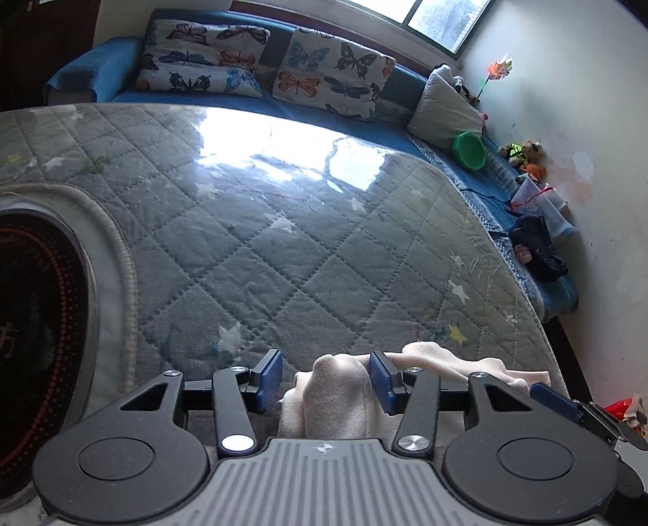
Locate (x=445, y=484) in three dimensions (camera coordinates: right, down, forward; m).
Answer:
(0.024, 0.039, 0.047)

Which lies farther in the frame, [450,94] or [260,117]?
[450,94]

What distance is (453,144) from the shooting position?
5.468 ft

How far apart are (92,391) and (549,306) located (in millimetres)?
1566

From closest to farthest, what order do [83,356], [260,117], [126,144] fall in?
[83,356]
[126,144]
[260,117]

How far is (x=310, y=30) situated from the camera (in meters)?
1.157

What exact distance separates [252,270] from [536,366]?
0.329 meters

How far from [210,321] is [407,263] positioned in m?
0.195

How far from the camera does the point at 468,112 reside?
1.682 meters

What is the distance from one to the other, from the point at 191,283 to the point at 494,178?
2.126m

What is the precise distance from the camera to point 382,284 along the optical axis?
0.853ft

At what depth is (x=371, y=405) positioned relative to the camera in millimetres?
136

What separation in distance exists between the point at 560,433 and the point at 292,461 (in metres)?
0.064

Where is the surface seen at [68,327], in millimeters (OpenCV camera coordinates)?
(-161, 26, 135)

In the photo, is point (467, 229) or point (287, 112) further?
point (287, 112)

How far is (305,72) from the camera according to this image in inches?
50.49

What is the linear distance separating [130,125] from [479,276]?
0.466 meters

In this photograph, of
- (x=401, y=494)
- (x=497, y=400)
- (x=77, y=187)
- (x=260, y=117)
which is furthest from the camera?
(x=260, y=117)

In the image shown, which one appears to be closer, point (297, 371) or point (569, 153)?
point (297, 371)

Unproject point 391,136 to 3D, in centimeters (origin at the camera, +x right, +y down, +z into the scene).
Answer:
(36.1, -82.9, 149.9)

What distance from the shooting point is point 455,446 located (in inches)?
2.20

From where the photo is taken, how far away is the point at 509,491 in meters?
0.039

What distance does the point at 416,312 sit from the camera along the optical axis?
0.843 feet
